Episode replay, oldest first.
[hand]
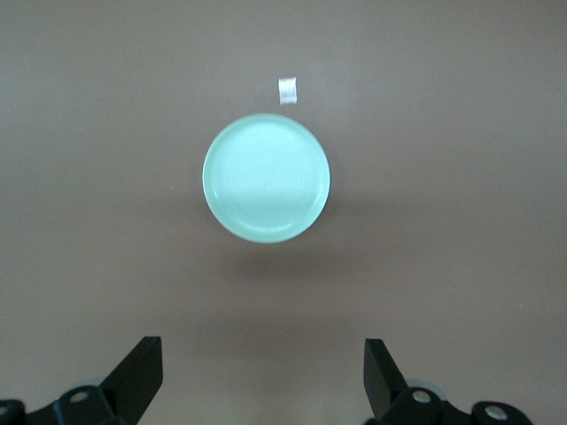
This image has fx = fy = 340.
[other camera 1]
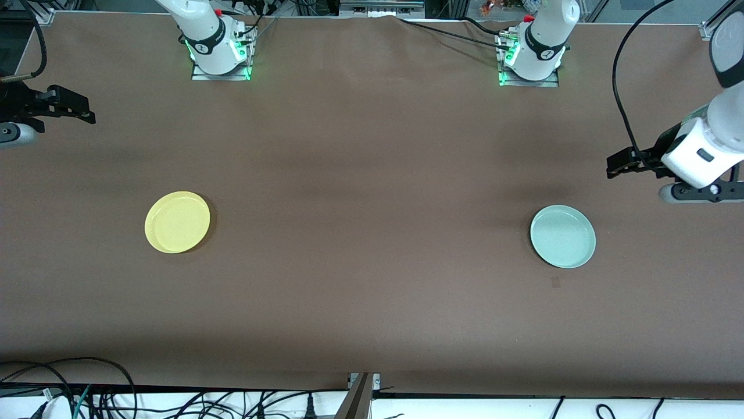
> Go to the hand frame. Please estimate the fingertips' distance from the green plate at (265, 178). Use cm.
Distance from the claw tips to the green plate at (265, 178) is estimated at 36.9 centimeters.
